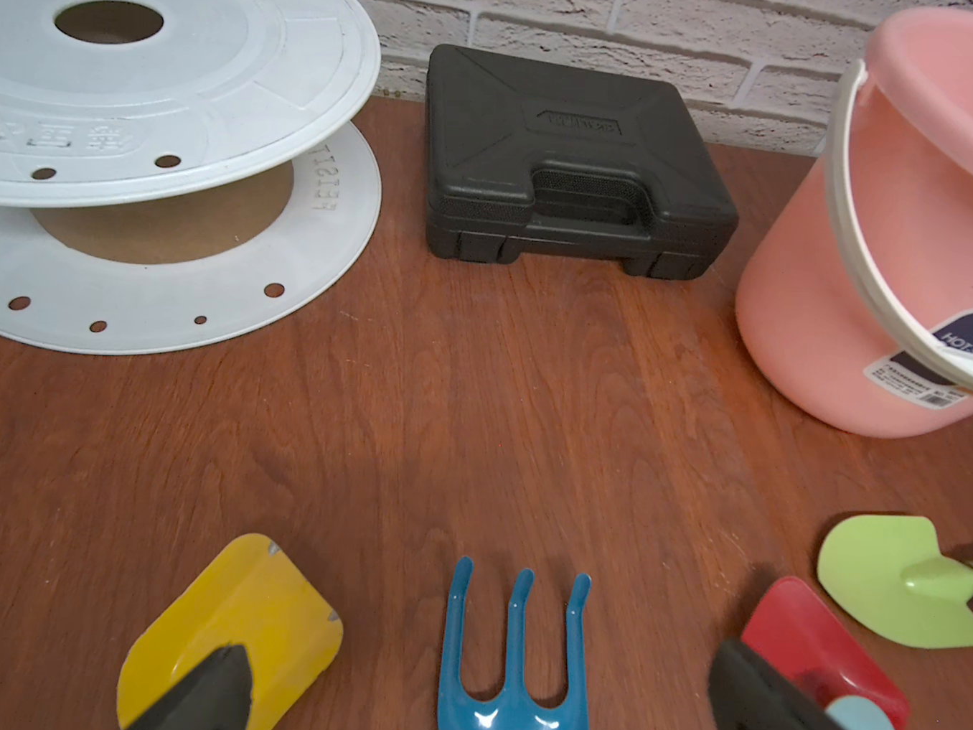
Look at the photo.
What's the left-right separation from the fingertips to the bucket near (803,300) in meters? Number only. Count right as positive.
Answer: +0.202
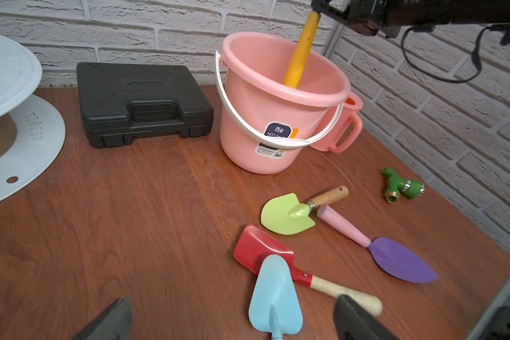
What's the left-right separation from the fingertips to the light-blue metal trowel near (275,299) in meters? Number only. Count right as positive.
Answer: +0.053
